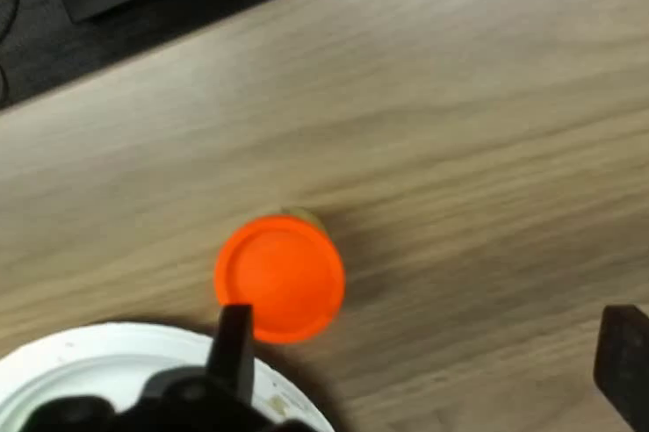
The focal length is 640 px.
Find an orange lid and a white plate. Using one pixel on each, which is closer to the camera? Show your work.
Orange lid: pixel (278, 270), depth ≈ 25.3 cm
White plate: pixel (98, 360), depth ≈ 30.8 cm
Depths: 25.3 < 30.8
Closer to the camera: orange lid
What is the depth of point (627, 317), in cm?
14.7
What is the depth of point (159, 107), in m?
0.29
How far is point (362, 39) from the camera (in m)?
0.28
